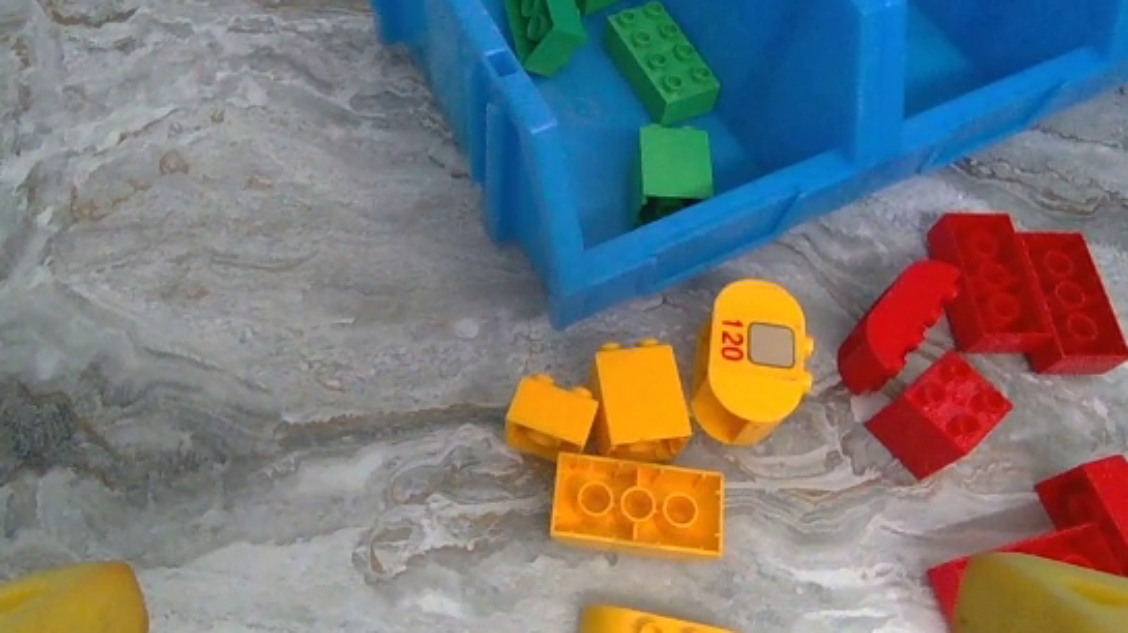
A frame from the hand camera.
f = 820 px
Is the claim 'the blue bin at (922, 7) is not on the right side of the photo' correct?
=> No.
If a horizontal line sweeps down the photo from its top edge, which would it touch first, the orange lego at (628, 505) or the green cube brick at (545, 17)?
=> The green cube brick.
